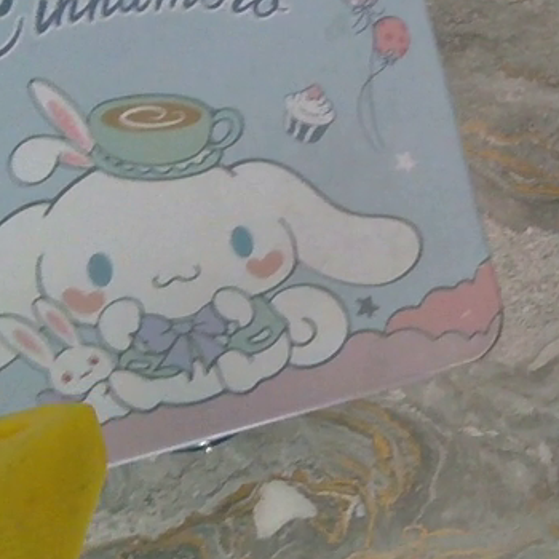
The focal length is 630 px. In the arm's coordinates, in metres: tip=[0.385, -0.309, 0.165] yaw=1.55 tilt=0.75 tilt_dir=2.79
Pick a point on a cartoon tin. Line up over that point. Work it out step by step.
Cartoon tin: pixel (168, 187)
Where the gripper would land: (302, 403)
Gap right in the picture ~ -0.036 m
Gap up in the picture ~ 0.053 m
Picture right, in the arm's axes = (cos(yaw), sin(yaw)) = (cos(1.55), sin(1.55)) = (0.021, 1.000)
Picture up, in the arm's axes = (-sin(yaw), cos(yaw)) = (-1.000, 0.021)
Move = gap right * picture right + gap up * picture up = -0.036 * (0.021, 1.000) + 0.053 * (-1.000, 0.021) = (-0.054, -0.035) m
New position = tip + move = (0.385, -0.309) + (-0.054, -0.035) = (0.331, -0.344) m
Length of the move = sqrt((-0.054)**2 + (-0.035)**2) = 0.064 m
Lined up already (within 0.02 m)? 0.064 >= 0.02, so no
